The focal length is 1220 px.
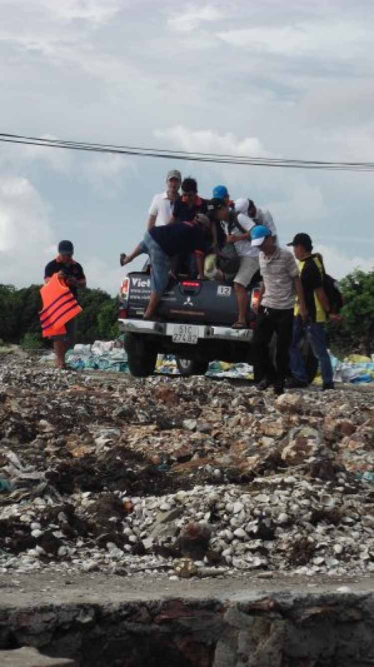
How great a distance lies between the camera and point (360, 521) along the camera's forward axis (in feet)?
20.0

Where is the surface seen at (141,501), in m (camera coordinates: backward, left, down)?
(-6.40, 0.24, 0.88)

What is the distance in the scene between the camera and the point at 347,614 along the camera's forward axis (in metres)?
4.89

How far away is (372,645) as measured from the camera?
15.9 ft

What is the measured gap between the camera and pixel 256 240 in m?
11.5

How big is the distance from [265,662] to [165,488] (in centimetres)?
238

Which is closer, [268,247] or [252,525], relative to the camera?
[252,525]

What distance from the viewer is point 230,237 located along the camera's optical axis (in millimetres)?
14086

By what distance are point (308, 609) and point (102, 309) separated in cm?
5471

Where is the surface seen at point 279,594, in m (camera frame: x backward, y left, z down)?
(-4.81, -0.37, 1.03)

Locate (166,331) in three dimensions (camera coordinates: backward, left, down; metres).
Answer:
(-14.70, 0.24, -0.03)

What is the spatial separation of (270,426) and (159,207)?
6246mm

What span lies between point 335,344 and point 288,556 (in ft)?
117

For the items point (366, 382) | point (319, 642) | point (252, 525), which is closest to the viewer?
point (319, 642)

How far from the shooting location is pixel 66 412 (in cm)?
996

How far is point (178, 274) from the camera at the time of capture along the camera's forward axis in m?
14.9

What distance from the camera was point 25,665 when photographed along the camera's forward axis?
3928mm

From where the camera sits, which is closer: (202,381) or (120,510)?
(120,510)

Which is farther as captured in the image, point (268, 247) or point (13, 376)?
point (13, 376)

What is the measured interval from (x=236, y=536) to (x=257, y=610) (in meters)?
1.08

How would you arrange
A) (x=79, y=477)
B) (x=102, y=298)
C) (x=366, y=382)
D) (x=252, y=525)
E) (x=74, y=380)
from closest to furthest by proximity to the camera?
1. (x=252, y=525)
2. (x=79, y=477)
3. (x=74, y=380)
4. (x=366, y=382)
5. (x=102, y=298)

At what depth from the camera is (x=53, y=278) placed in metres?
15.2

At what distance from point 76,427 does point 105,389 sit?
3.67 metres
